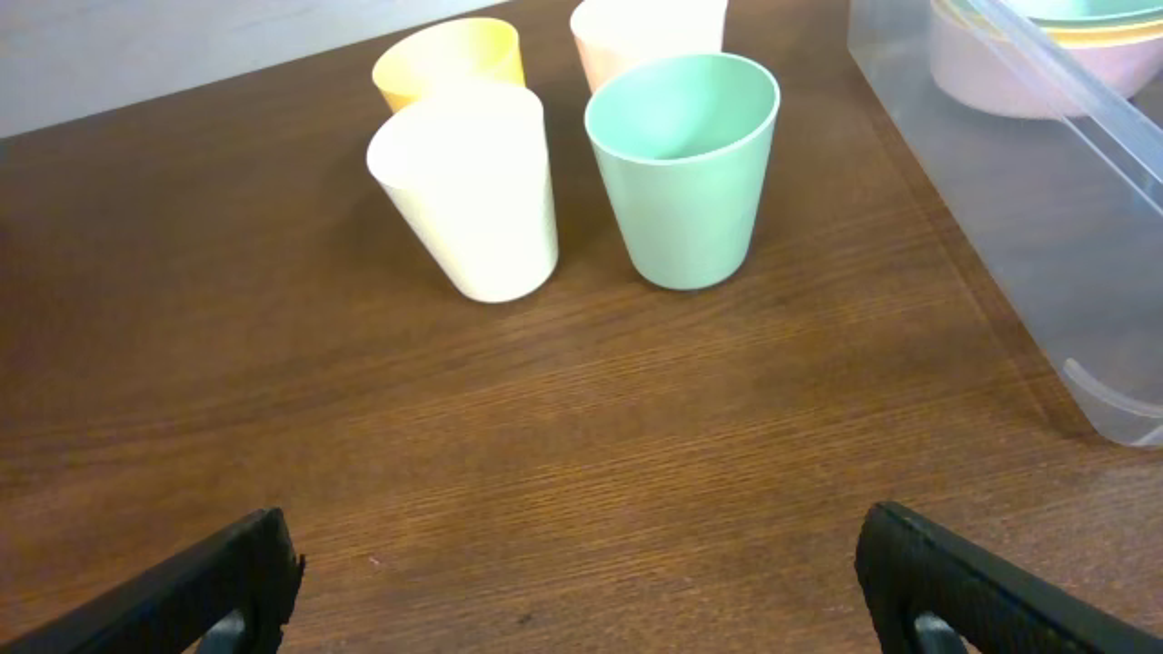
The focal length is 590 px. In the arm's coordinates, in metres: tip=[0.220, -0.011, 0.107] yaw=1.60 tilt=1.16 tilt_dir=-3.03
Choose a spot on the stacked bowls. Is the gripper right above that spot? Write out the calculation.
Stacked bowls: pixel (1043, 53)
Going straight down, the gripper lands: below the image
Gap right in the image ~ 0.150 m
Gap up in the image ~ 0.159 m
Image right, in the arm's axes = (cos(yaw), sin(yaw)) = (cos(1.60), sin(1.60)) = (-0.029, 1.000)
Image up, in the arm's axes = (-sin(yaw), cos(yaw)) = (-1.000, -0.029)
Move = gap right * image right + gap up * image up = 0.150 * (-0.029, 1.000) + 0.159 * (-1.000, -0.029) = (-0.163, 0.145) m
New position = tip + move = (0.220, -0.011) + (-0.163, 0.145) = (0.057, 0.134) m
Distance to move = sqrt((-0.163)**2 + 0.145**2) = 0.218 m
Lined up (within 0.02 m)? 0.218 >= 0.02, so no
